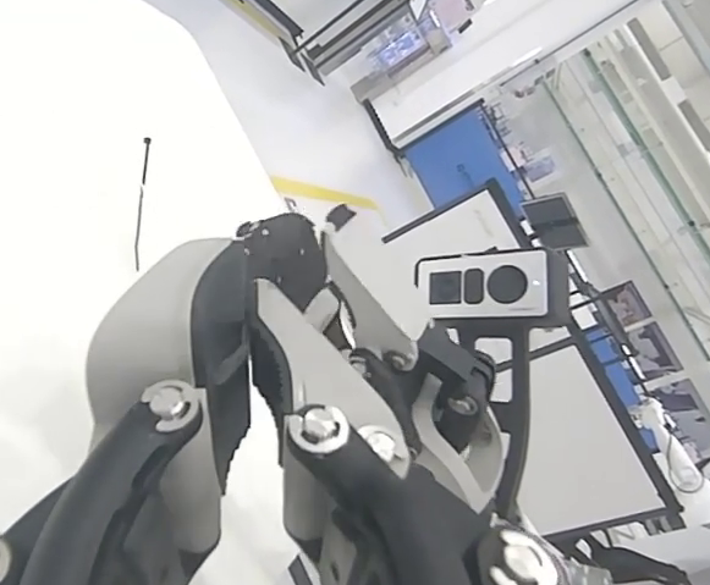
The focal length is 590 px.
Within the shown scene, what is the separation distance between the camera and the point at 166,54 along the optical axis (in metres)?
0.591

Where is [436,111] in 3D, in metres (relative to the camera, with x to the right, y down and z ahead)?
(0.522, -1.205, 3.826)

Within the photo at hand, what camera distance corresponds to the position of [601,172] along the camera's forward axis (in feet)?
16.161

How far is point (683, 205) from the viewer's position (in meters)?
4.864

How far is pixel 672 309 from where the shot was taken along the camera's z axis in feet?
16.428

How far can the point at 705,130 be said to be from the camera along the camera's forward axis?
186.33 inches

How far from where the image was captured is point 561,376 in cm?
105.7

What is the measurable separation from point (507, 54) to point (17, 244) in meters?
3.699

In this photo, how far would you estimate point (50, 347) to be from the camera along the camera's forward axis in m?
0.282

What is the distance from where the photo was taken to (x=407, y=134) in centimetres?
407.1

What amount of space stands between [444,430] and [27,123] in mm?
327

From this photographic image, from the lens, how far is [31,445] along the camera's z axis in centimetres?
24.5

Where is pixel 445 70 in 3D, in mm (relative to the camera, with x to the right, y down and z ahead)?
(565, -1447, 3739)

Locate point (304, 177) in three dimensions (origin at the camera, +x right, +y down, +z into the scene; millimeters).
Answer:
(-234, -526, 2529)

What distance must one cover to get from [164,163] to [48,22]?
0.149 meters

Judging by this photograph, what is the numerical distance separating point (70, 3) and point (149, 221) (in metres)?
0.229
